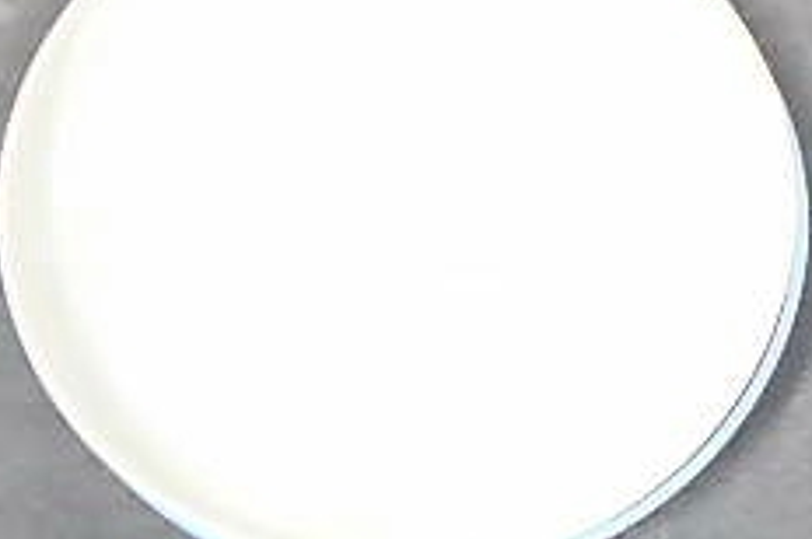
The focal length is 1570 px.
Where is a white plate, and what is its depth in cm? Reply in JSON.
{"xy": [407, 190], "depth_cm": 43.1}
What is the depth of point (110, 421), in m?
0.397
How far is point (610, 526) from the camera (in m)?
0.377
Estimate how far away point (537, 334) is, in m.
0.409
